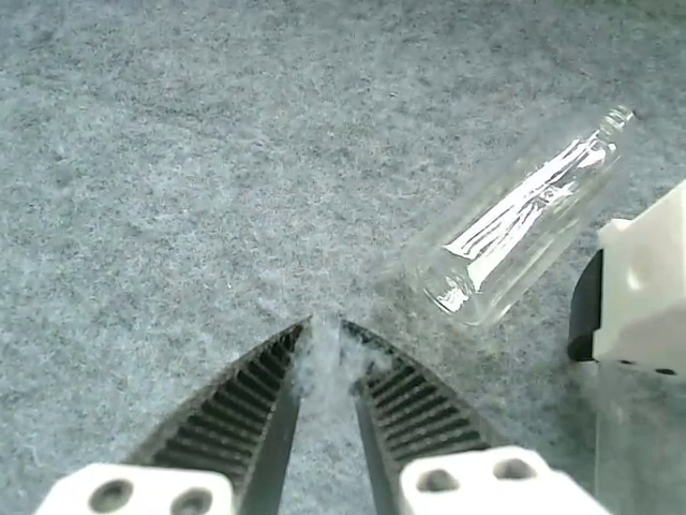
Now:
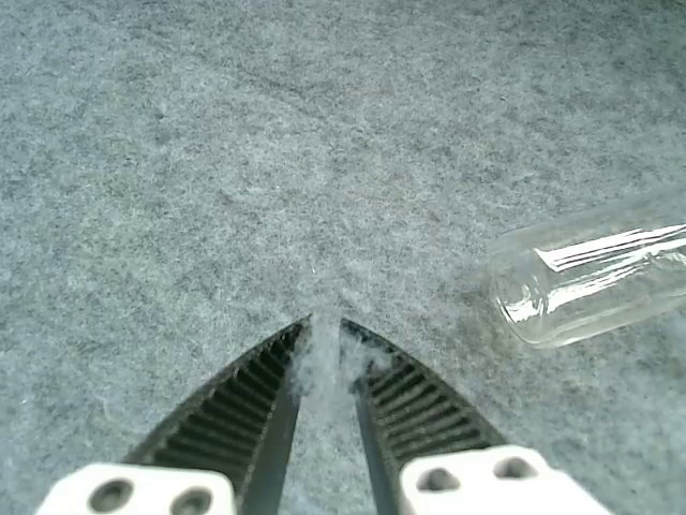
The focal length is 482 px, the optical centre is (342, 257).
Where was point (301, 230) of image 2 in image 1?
[213, 249]
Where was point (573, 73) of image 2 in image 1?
[455, 62]
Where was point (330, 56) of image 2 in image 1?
[222, 77]
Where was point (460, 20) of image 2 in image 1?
[344, 26]
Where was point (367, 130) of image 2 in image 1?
[266, 143]
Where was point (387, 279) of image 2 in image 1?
[301, 283]
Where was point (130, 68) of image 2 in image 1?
[23, 115]
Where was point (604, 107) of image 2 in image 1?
[486, 90]
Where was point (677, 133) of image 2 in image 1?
[557, 104]
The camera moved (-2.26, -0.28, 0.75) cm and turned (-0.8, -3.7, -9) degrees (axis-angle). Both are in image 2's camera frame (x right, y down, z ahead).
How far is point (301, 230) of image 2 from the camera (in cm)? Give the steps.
Same point in image 1: (213, 249)
Lens distortion: small
Corrected for the turn = (213, 249) rotated by (0.8, 3.7, 9) degrees = (249, 225)
Parallax in x = 249 - 301 = -52 px
Pixels from centre = 249 - 342 = -93 px
Depth = (focal length * move right - pixels from centre * move ahead) / parallax = (482 * (-2.26) - (-93) * 0.75) / (-52) = (-1089.32 - (-69.75)) / (-52) = -1019.57 / (-52) = 19.6 cm
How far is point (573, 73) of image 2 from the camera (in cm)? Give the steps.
Same point in image 1: (455, 62)
Lens distortion: small
Corrected for the turn = (455, 62) rotated by (0.8, 3.7, 9) degrees = (520, 73)
Parallax in x = 520 - 573 = -53 px
Pixels from centre = 520 - 342 = 178 px
Depth = (focal length * move right - pixels from centre * move ahead) / parallax = (482 * (-2.26) - 178 * 0.75) / (-53) = (-1089.32 - 133.5) / (-53) = -1222.82 / (-53) = 23.1 cm
